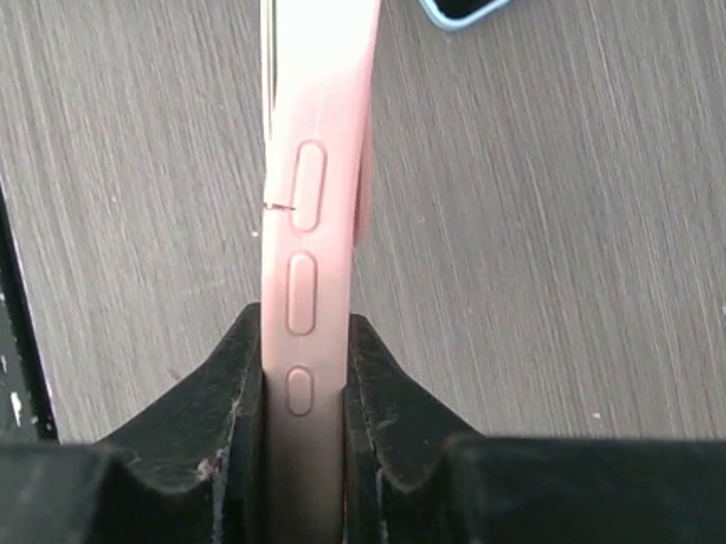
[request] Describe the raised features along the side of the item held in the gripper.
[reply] It has three rounded, raised button shapes in a row, one of them shorter than the others.
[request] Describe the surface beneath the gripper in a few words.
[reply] Grey wood-grain surface
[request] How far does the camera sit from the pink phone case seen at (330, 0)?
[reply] About 88 mm.
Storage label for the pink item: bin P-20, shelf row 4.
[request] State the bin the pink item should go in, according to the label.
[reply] The pink item should go in bin P-20.
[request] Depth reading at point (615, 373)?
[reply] About 410 mm.
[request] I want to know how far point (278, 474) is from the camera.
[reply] About 103 mm.
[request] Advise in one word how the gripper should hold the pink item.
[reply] Gently
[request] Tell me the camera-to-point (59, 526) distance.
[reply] About 34 mm.
